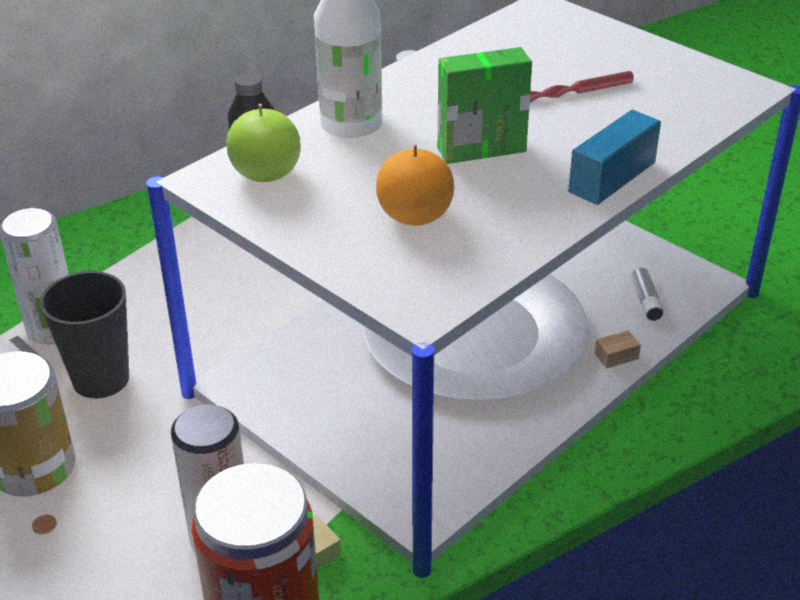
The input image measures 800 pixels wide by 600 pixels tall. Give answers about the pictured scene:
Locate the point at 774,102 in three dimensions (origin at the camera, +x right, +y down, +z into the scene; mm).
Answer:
(340, -179, 1119)

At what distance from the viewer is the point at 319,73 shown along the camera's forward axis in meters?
1.055

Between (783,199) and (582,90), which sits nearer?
(582,90)

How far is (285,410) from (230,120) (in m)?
0.393

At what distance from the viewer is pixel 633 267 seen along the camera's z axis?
1304 mm

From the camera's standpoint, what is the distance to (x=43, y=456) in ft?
3.453

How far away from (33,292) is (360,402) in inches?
13.20

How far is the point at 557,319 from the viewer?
1222 mm

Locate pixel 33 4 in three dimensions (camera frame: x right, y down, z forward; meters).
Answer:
(-0.417, -0.336, 1.402)

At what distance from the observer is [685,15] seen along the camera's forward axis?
1790mm

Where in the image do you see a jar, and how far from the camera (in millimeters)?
(255,536), 854 millimeters

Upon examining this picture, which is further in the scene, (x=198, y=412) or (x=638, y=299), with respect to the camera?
(x=638, y=299)

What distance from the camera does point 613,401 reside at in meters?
1.149

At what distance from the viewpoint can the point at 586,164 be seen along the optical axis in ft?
3.210

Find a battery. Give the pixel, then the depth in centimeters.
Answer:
(647, 294), 124.0 centimeters

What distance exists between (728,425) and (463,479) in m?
0.261

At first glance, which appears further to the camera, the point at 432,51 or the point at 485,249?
the point at 432,51

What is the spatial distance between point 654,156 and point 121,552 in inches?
21.86

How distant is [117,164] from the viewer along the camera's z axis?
1578mm
